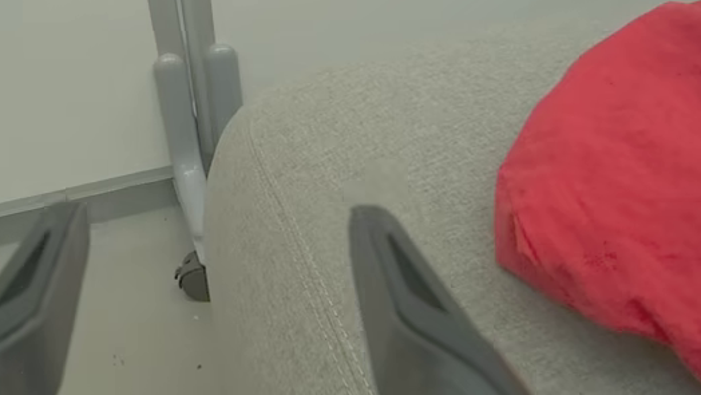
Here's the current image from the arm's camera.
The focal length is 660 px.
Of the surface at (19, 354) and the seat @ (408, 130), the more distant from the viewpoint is the seat @ (408, 130).
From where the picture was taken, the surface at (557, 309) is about 26.7 cm away.
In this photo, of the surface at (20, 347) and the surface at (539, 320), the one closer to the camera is the surface at (20, 347).
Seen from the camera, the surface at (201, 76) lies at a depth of 78.9 cm.
